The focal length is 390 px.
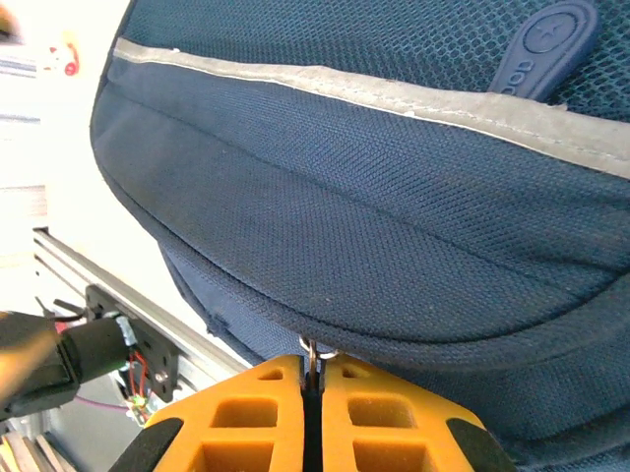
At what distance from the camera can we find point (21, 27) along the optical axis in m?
0.556

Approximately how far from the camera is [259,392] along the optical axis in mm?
72

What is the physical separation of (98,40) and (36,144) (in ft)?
0.965

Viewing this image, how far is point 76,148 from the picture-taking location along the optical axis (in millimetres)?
493

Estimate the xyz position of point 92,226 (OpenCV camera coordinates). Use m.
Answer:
(-0.297, -0.011, 0.504)

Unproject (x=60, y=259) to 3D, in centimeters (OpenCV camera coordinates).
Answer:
(-38.6, 3.6, 57.4)

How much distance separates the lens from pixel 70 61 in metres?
0.443

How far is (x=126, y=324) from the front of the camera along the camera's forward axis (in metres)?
0.439

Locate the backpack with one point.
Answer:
[345,197]

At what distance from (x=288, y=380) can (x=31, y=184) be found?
72.2cm

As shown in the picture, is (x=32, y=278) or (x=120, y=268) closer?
(x=120, y=268)

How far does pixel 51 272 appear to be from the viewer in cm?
61.2

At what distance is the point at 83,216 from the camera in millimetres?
517

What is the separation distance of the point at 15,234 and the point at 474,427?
2.532 feet

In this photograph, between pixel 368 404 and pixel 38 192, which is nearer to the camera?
pixel 368 404

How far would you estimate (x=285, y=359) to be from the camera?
8.6 cm

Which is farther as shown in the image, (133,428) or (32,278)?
(32,278)

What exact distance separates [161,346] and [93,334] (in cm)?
7.9
